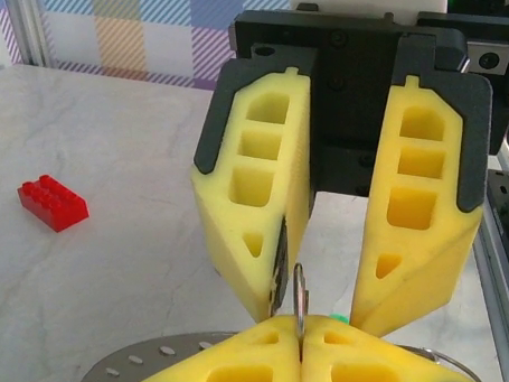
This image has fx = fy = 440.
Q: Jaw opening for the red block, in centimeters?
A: Approximately 3.4 centimeters
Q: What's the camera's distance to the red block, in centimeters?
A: Approximately 39.7 centimeters
